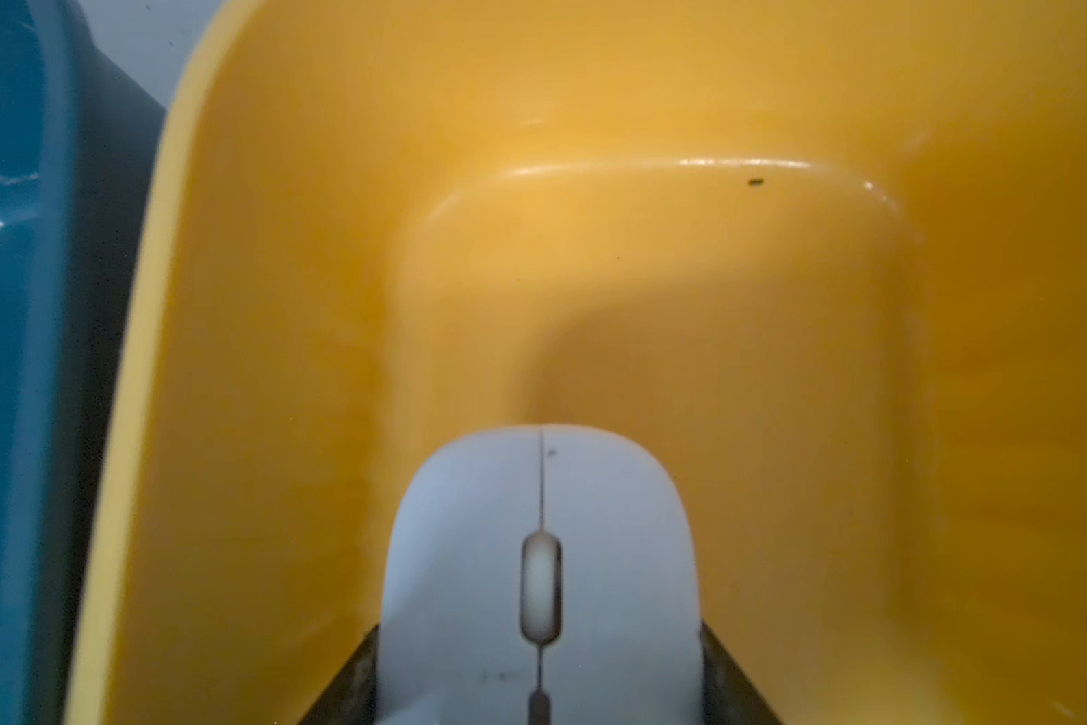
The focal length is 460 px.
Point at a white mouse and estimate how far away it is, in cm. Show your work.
Location: (540, 652)
Opposite edges: (381, 612), (699, 612)
Span in the image = 699 − 381 = 318 px
Actual span ≈ 5.3 cm
Depth = focal length × actual span / span in the image = 460 × 5.3 / 318 = 7.7 cm
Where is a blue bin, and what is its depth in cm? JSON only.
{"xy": [20, 124], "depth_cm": 12.1}
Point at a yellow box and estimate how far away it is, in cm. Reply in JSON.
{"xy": [800, 229], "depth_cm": 12.1}
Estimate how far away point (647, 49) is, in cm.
9.2
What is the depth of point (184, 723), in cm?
7.3
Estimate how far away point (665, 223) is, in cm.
12.5
